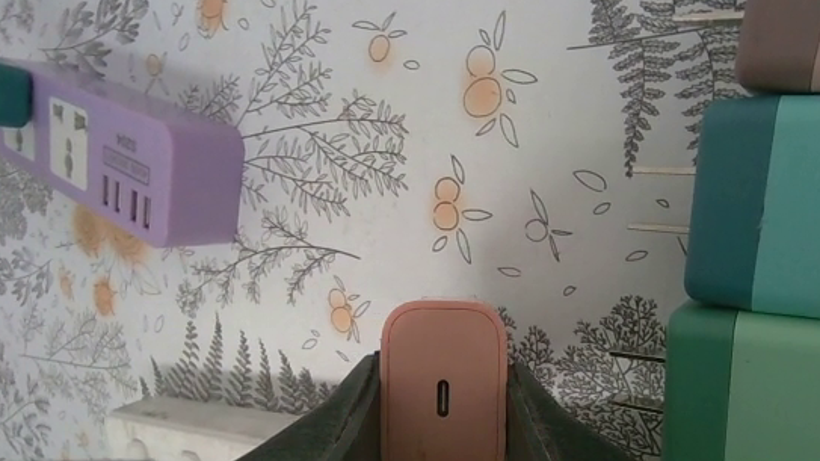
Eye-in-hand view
### Suppose someone rolled the teal plug directly at the purple socket strip. Would it head toward the left or right of the photo?
right

### With x set to the teal plug's center column, would img[:, :x] contain the purple socket strip's center?
no

